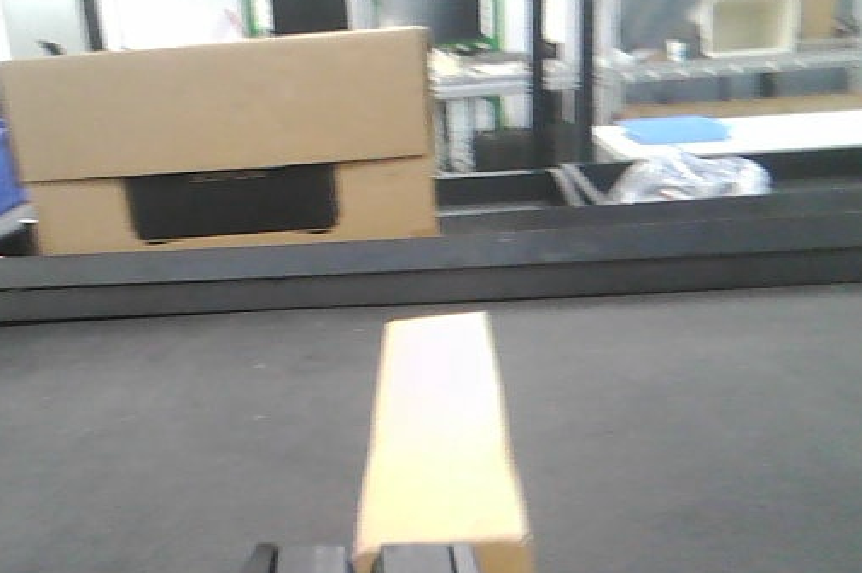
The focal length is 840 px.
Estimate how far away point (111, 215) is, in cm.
98.9
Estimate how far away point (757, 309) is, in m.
0.86
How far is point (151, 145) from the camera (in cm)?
94.7
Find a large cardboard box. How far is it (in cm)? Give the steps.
Location: (285, 140)
Opposite edges: (15, 155), (431, 130)
Span in pixels = √((431 - 15)² + (155 - 130)²) = 417 px
Physical span ≈ 46.9 cm
Depth = focal length × physical span / span in pixels = 840 × 46.9 / 417 = 94.5 cm
